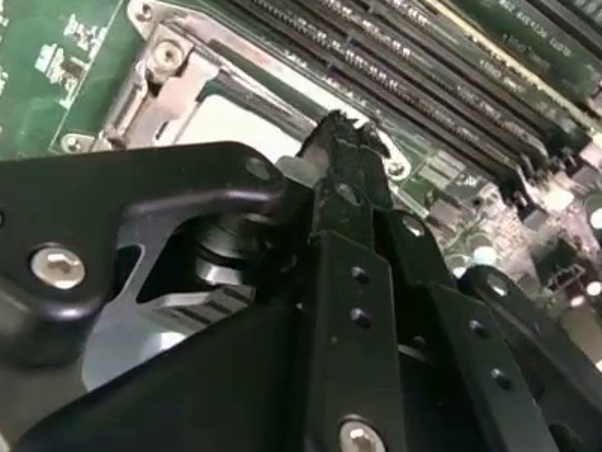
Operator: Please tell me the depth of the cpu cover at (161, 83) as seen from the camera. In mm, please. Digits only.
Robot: 181
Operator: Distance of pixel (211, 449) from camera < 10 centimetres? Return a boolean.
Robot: true
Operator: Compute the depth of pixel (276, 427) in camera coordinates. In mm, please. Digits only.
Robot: 70
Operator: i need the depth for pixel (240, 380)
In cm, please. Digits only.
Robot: 7.4
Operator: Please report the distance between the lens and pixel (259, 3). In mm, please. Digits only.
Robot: 166
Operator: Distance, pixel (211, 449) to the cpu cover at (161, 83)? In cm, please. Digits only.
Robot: 13.9
